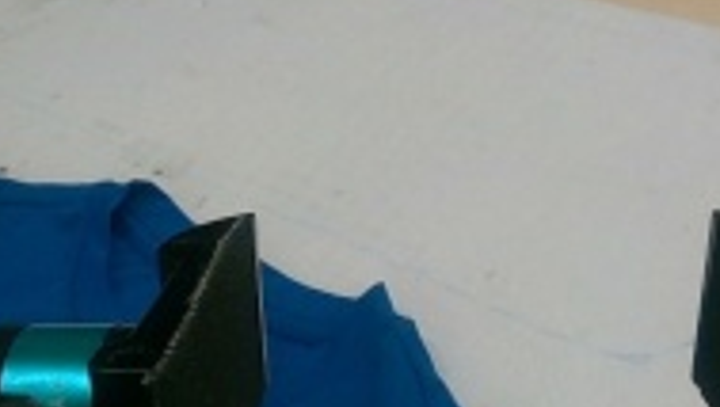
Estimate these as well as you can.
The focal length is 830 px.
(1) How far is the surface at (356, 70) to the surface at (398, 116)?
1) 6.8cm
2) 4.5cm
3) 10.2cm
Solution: 2)
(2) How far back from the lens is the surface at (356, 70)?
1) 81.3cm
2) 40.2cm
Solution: 2)
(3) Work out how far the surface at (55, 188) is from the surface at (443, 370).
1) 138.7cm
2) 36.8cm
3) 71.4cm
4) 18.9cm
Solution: 4)
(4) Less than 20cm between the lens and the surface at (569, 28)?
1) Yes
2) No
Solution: 2)
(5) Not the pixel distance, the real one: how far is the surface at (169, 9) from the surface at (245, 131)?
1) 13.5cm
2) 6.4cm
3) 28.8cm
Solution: 1)
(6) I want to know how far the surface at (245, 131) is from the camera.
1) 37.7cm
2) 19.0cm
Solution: 1)
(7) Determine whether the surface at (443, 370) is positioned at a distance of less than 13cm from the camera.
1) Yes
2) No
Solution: 2)
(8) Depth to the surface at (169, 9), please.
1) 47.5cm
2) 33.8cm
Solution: 1)
